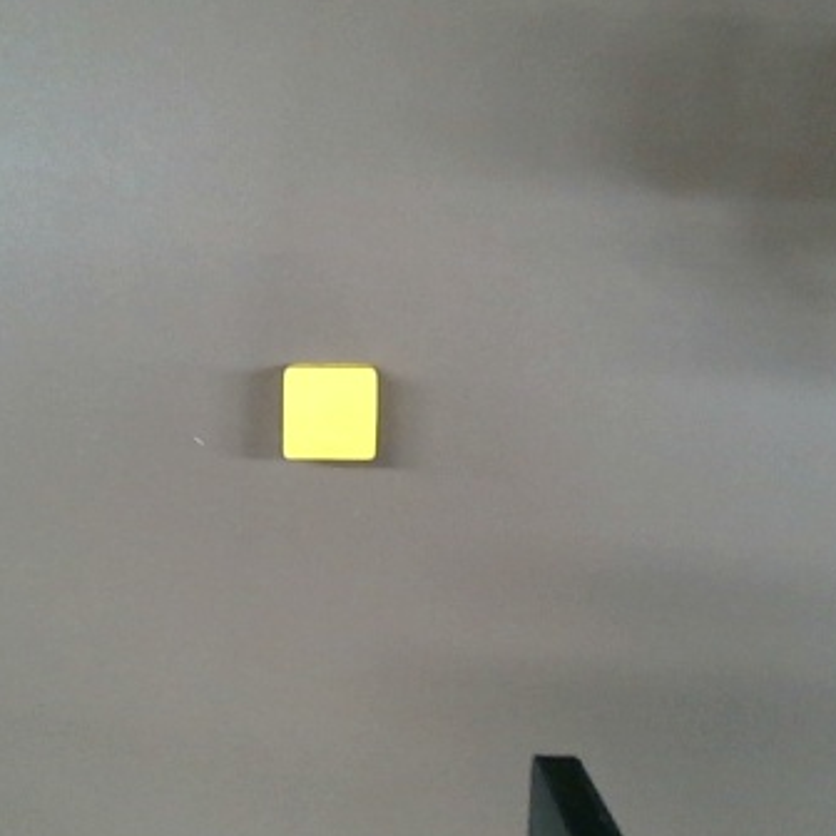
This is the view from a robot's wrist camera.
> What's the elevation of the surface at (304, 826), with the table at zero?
Approximately 0.0 cm
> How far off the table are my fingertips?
Approximately 40.9 cm
